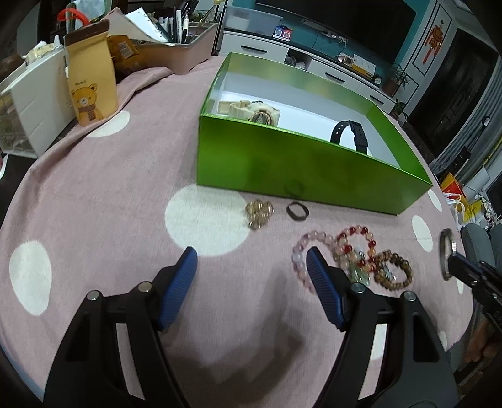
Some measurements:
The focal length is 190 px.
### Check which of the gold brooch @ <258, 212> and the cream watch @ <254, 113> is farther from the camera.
The cream watch

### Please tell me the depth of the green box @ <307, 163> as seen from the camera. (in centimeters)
Approx. 14.5 cm

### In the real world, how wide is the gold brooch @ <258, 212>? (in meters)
Approx. 0.023 m

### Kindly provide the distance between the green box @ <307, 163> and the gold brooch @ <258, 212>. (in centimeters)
Approx. 5.5 cm

